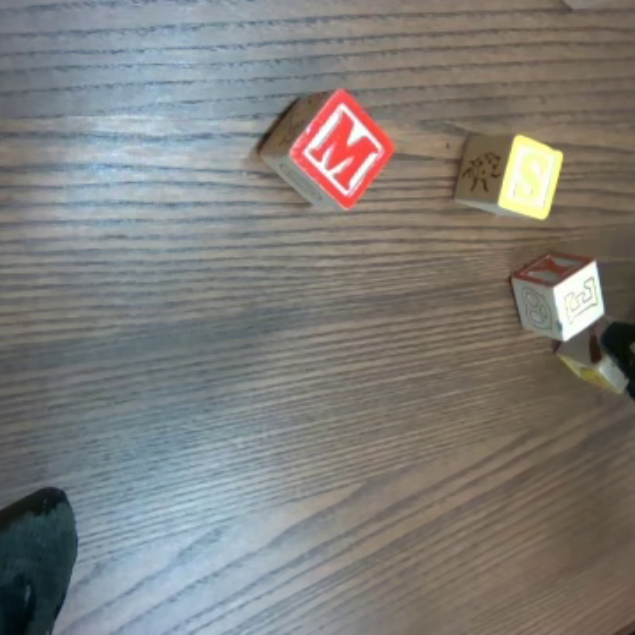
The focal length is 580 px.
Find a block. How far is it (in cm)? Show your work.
Location: (508, 166)
Edges: (462, 163), (556, 186)
Apparent span = √((556 - 462)² + (186 - 163)²) = 97 px
True span ≈ 4.2 cm
Distance = focal length × true span / apparent span = 580 × 4.2 / 97 = 25.1 cm
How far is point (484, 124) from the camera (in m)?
0.258
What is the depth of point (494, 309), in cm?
28.8
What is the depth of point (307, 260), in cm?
23.3
